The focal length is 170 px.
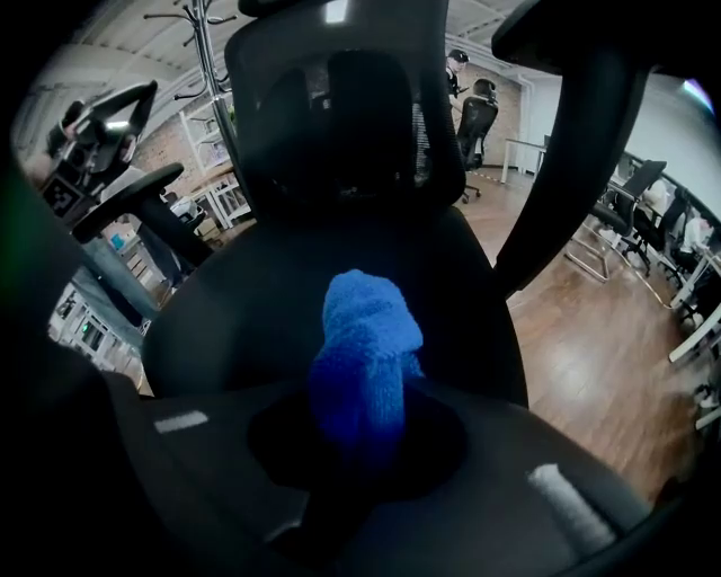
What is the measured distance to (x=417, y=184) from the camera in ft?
0.96

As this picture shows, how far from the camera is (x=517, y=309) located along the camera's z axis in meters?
0.65

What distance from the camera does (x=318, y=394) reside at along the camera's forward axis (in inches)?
2.61

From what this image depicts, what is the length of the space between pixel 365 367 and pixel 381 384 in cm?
1.1

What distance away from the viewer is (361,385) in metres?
0.06

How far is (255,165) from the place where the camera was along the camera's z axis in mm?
287

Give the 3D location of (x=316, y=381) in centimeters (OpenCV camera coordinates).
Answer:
(-2.1, 4.2, 6.8)

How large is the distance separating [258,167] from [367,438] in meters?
0.46

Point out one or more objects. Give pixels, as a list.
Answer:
- chair seat (254, 305)
- cloth (366, 333)

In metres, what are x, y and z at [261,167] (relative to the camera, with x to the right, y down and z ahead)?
(-0.217, -0.258, 0.291)

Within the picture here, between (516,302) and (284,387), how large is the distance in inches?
39.60

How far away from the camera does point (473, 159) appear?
3.908 ft

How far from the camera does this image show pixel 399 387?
0.07 meters

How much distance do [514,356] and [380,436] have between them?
5.54 inches

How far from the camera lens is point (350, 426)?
61 millimetres
